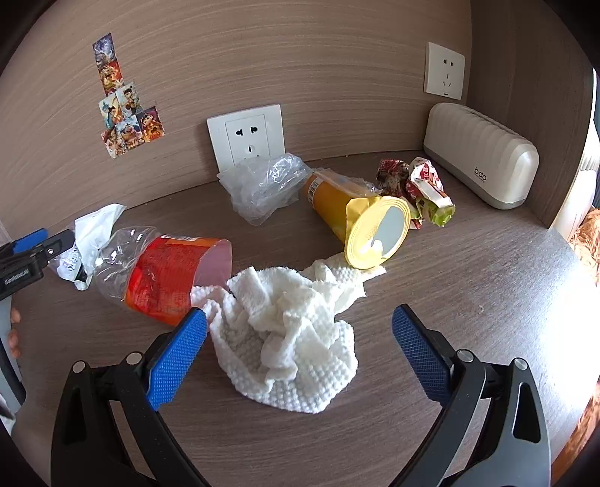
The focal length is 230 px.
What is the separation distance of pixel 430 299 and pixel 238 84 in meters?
0.274

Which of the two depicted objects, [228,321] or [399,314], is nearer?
[399,314]

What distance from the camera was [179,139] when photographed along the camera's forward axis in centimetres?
22.4

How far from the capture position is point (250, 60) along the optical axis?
0.183 metres

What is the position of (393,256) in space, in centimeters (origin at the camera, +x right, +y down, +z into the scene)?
(7.4, 0.8, 17.3)

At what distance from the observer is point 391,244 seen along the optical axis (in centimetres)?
15.8

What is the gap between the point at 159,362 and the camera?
0.064 metres

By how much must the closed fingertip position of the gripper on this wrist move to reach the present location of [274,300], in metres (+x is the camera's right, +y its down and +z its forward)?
(-0.016, -0.005, 0.002)

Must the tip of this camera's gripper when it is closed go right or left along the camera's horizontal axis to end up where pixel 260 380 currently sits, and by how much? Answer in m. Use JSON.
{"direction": "left", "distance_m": 0.021}

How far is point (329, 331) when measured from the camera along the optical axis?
0.110 metres

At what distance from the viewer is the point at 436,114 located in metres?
0.245

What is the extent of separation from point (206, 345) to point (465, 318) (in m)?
0.179

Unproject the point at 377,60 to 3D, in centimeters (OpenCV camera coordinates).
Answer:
(9.6, -23.2, 20.4)

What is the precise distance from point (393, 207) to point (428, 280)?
65mm

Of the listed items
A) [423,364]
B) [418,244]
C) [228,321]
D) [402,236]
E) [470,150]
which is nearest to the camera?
[423,364]

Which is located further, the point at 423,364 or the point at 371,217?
the point at 371,217

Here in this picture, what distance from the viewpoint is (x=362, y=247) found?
0.146 metres

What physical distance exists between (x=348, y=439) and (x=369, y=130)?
331 millimetres

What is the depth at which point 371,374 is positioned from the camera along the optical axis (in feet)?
0.372

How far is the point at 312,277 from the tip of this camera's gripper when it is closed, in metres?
0.033

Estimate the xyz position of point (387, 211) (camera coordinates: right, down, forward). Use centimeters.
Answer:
(5.6, -2.2, 13.8)

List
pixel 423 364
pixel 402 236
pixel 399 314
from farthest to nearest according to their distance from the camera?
pixel 402 236, pixel 399 314, pixel 423 364

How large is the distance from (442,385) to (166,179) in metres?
0.325

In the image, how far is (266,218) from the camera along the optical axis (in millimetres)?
214

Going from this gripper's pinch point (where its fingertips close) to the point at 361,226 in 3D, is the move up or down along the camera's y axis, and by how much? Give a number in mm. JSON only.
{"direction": "up", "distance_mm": 48}

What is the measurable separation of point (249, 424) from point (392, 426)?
3.08 inches

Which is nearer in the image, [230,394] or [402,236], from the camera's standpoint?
[230,394]
